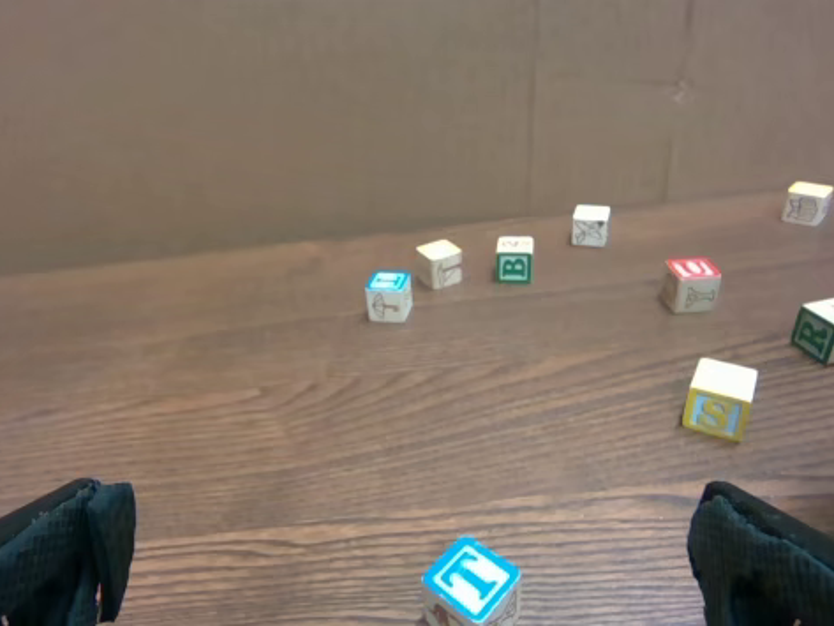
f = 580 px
Operator: Ranked by vertical place in the image, with rank 1 nearest the top edge, which of the blue-faced cube near (469, 581) or the pale cube near (388, 288) has the higher-numbered rank?
Robot: The blue-faced cube
Operator: Does the blue-faced cube near (469, 581) fail to be farther from the lens than the pale cube near (388, 288)?
Robot: Yes
